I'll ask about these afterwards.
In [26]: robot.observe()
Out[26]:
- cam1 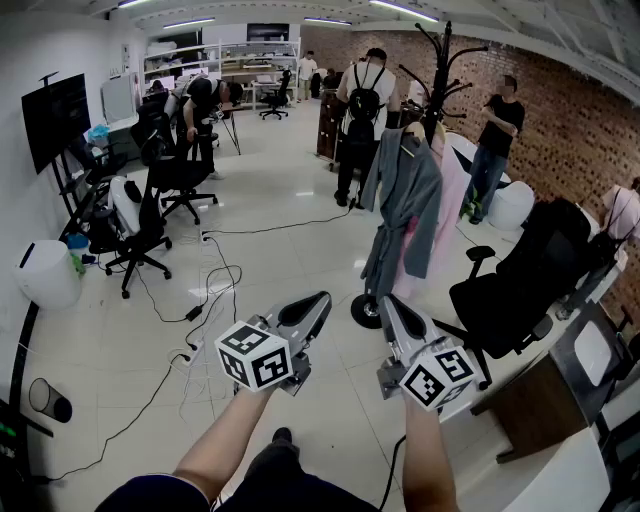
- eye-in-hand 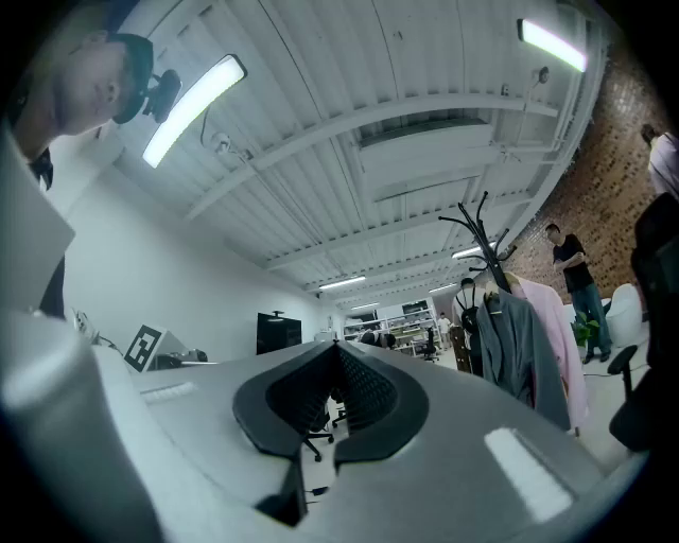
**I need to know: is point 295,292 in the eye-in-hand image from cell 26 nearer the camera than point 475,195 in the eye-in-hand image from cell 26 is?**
no

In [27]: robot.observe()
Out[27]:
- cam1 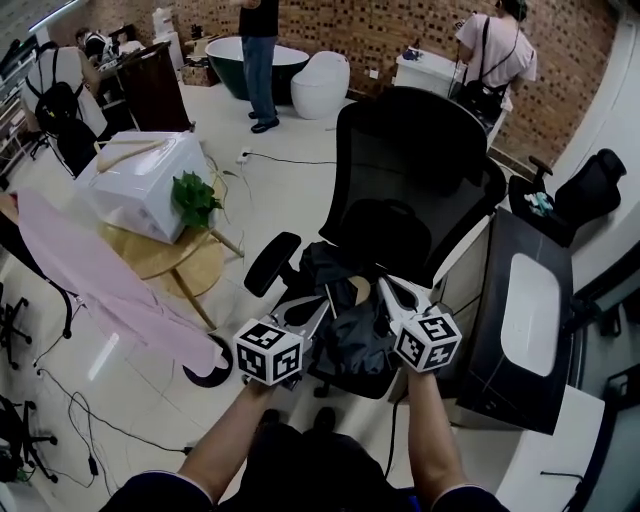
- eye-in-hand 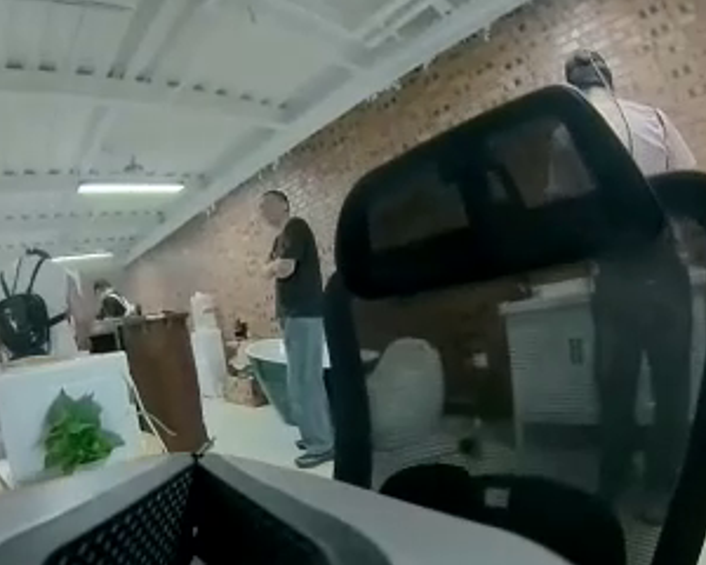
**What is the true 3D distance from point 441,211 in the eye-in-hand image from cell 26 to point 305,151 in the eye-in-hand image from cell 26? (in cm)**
around 234 cm

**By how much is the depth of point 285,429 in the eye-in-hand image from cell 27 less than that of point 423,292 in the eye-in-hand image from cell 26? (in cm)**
222 cm

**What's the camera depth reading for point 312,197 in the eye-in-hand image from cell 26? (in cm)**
around 204 cm

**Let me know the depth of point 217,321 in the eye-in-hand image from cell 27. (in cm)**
around 441 cm

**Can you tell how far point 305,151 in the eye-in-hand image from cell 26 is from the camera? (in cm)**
around 146 cm

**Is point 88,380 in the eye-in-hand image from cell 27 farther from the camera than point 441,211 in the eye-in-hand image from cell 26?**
no

